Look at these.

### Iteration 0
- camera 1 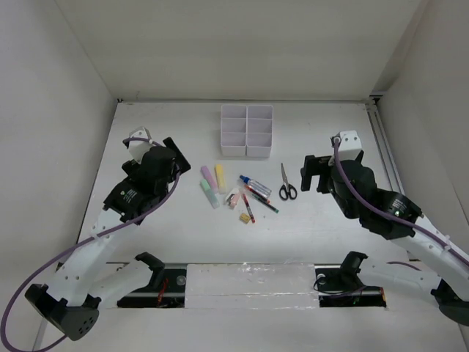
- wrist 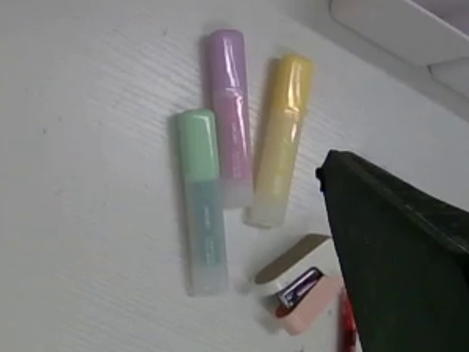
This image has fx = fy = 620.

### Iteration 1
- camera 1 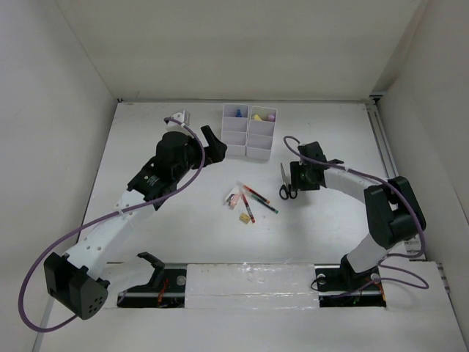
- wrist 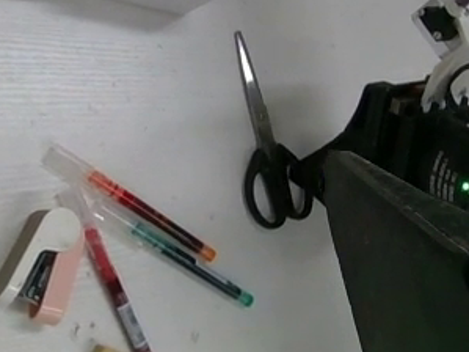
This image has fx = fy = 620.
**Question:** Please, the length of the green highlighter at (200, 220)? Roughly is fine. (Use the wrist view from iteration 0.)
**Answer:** Roughly 12 centimetres.

